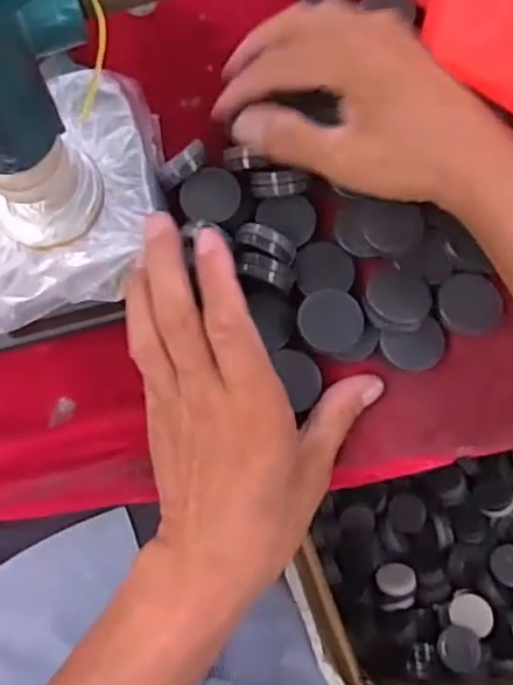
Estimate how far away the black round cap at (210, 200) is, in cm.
38.0
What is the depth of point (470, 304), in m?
0.37
